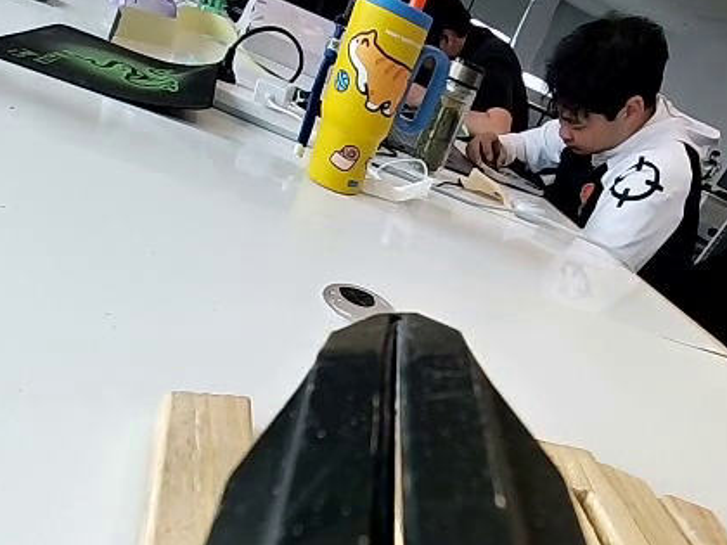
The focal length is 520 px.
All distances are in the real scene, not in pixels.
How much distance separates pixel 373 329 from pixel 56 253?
0.279m

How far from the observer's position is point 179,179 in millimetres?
466

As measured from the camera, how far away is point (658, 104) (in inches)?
42.01

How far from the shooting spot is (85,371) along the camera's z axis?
0.775 ft

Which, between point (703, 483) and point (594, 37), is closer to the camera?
point (703, 483)

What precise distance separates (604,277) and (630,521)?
58.0cm

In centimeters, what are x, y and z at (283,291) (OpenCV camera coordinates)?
(-5.5, 1.4, 36.2)

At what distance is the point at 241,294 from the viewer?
1.108 feet

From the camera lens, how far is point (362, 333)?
0.272ft

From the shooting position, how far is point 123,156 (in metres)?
0.463

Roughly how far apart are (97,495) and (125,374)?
0.215ft

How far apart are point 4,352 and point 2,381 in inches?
0.70

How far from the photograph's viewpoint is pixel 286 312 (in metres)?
0.339

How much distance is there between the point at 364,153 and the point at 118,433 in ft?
1.486

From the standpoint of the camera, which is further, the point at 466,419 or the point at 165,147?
the point at 165,147

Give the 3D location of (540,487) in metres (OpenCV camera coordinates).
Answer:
(0.021, 0.025, 0.059)

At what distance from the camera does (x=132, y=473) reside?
0.200 m

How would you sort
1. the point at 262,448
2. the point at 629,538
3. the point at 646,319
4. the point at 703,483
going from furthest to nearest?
the point at 646,319 > the point at 703,483 > the point at 629,538 > the point at 262,448

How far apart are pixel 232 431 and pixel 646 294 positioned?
735mm

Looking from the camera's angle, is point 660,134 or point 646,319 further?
point 660,134

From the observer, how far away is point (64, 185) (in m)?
0.378

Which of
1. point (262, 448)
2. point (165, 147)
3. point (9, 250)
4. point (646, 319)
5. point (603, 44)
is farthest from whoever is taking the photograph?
point (603, 44)

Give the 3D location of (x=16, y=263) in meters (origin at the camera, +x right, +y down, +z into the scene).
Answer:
(-0.179, -0.004, 0.282)
